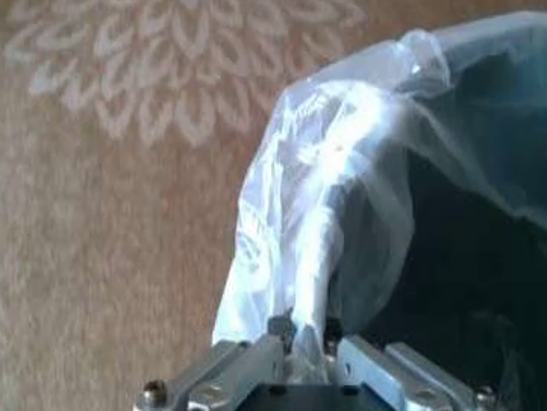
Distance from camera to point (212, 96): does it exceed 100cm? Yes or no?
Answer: No.
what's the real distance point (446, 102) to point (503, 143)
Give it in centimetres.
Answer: 3.8cm.
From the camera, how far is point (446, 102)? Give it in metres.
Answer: 0.198m.
